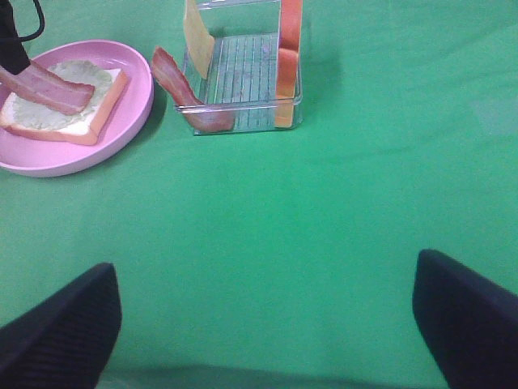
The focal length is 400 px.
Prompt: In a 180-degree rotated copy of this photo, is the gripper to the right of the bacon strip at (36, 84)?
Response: no

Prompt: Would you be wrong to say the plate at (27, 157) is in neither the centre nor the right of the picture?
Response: no

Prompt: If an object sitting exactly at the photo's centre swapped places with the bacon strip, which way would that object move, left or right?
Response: left

